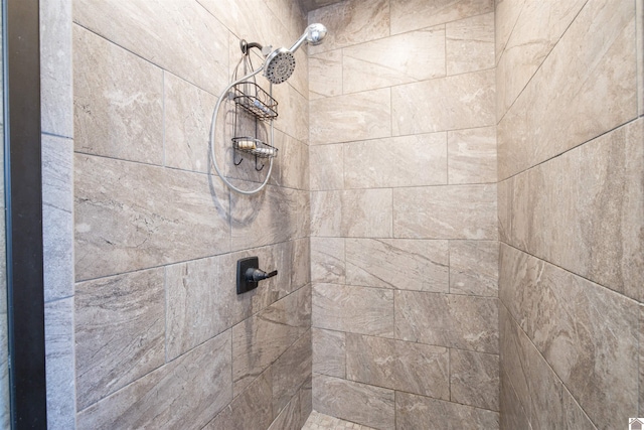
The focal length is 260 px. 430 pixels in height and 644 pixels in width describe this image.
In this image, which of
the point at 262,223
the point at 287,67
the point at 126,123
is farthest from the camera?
the point at 262,223

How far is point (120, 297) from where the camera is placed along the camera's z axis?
2.16 feet

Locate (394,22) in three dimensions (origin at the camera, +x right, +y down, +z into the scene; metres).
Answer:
(0.43, -1.13, 1.54)

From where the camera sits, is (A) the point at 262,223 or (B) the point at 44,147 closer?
(B) the point at 44,147

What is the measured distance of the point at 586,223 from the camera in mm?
579

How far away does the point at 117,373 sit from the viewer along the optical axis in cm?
65

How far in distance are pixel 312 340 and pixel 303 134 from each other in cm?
134

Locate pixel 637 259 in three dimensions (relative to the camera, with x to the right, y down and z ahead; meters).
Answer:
(0.53, 0.07, 0.44)

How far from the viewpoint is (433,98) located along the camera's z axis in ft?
4.81

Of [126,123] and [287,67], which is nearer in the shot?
[126,123]

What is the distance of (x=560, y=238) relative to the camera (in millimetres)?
690

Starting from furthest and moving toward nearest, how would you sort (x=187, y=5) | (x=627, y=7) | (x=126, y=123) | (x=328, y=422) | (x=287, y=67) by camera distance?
(x=328, y=422), (x=287, y=67), (x=187, y=5), (x=126, y=123), (x=627, y=7)

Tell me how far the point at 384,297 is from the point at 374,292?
0.21ft

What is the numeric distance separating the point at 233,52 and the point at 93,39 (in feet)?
1.81

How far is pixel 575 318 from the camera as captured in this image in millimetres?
625

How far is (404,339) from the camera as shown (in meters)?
1.51

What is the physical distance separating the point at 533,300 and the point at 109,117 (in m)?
1.36

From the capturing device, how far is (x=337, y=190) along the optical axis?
1666 millimetres

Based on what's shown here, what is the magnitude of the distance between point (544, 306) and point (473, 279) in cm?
63

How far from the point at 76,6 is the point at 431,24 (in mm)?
1586

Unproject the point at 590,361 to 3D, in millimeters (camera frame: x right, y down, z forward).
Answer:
(577, 314, 562)

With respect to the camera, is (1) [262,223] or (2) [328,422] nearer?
(1) [262,223]

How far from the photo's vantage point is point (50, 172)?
0.48 meters
